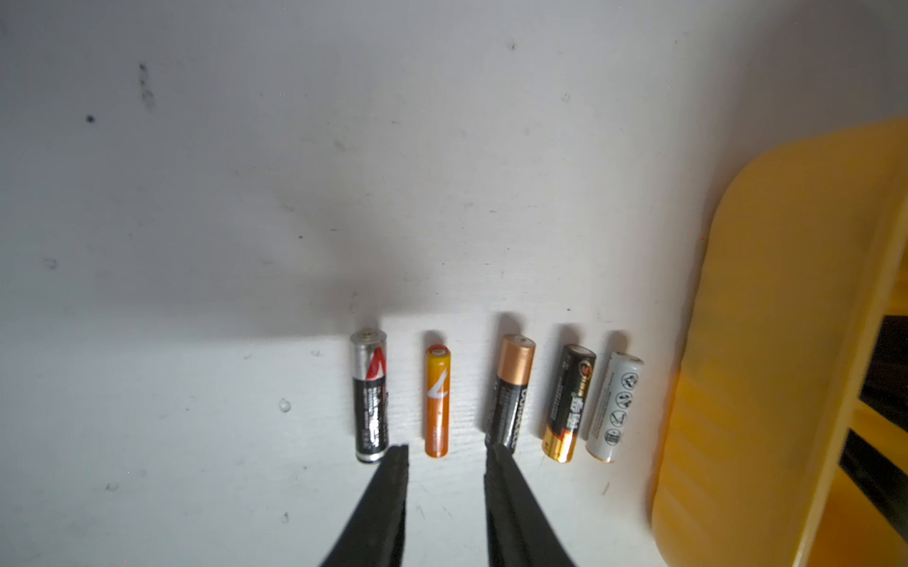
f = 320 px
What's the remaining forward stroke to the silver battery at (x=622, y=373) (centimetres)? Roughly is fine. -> 5 centimetres
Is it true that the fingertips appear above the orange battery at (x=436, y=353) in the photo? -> Nope
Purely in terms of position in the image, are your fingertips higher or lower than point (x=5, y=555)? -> Higher
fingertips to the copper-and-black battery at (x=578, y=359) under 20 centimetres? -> Yep
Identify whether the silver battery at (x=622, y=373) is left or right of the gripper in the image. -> Right
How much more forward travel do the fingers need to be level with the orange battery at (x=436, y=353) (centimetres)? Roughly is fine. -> 4 centimetres
